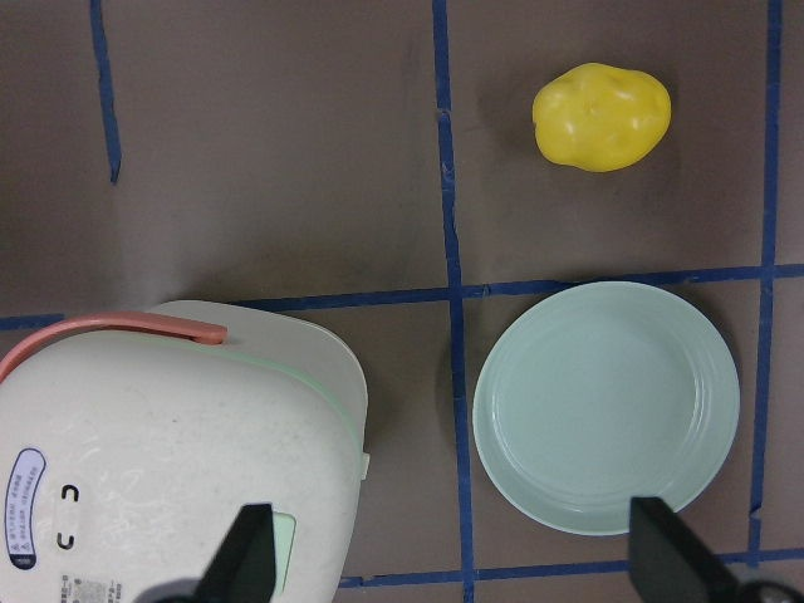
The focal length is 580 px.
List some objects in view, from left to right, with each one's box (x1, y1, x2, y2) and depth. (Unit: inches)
white rice cooker: [0, 302, 368, 603]; 10.6 in
light green plate: [474, 283, 740, 535]; 17.6 in
yellow bell pepper: [533, 63, 671, 172]; 14.7 in

